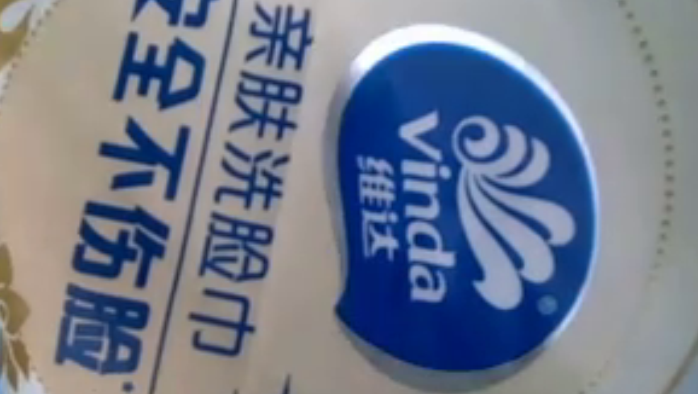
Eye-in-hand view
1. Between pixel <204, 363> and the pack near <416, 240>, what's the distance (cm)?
1.9
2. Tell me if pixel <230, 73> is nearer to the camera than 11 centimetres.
yes
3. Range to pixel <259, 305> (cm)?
6.2
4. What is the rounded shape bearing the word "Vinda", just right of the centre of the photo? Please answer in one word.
Logo
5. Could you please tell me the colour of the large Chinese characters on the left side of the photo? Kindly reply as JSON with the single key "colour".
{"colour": "blue"}
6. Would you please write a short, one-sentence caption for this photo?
A close-up of a Vinda face wipes pack, turned so that its printed text runs sideways.
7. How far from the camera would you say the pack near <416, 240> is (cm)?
6.1
